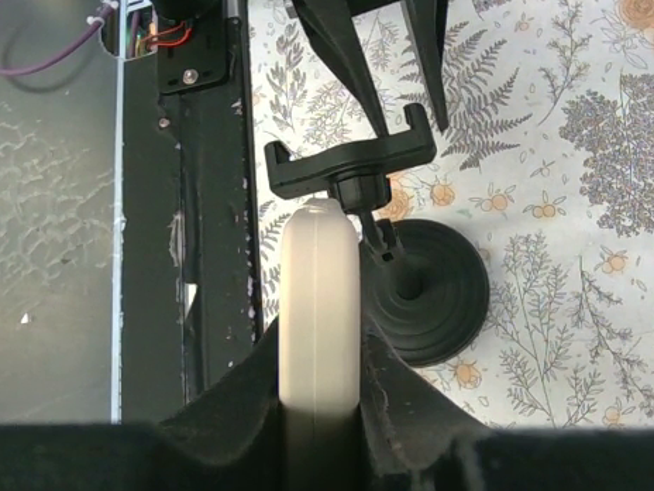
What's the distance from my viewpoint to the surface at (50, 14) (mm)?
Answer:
~650 millimeters
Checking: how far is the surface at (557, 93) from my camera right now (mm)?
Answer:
~480 millimeters
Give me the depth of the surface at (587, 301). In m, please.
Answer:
~0.431 meters
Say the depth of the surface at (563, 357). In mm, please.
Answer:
~425 millimeters
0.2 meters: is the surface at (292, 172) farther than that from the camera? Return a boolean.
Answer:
True
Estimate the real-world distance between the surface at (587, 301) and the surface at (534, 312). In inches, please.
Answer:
~1.4 inches
